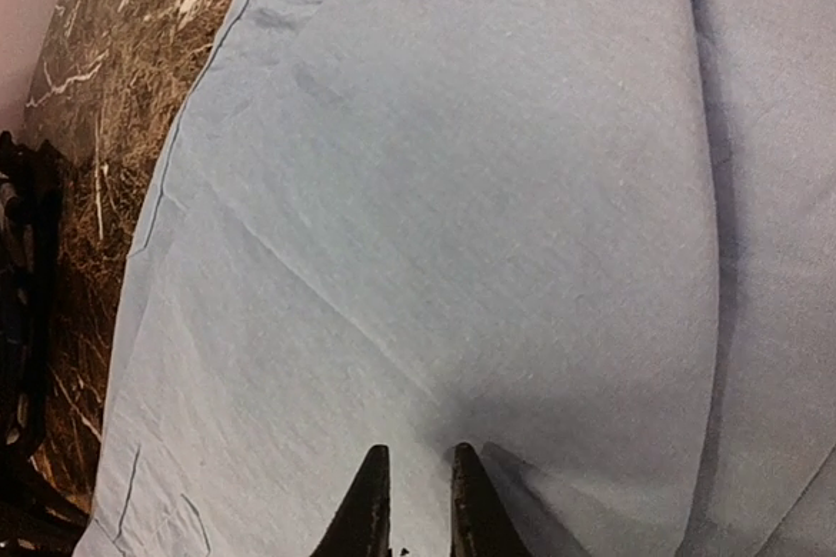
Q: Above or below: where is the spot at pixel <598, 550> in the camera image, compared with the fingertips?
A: below
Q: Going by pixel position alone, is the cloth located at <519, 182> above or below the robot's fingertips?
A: above
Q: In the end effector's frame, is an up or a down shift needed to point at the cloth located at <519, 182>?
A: up
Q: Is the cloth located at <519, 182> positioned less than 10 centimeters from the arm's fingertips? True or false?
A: true
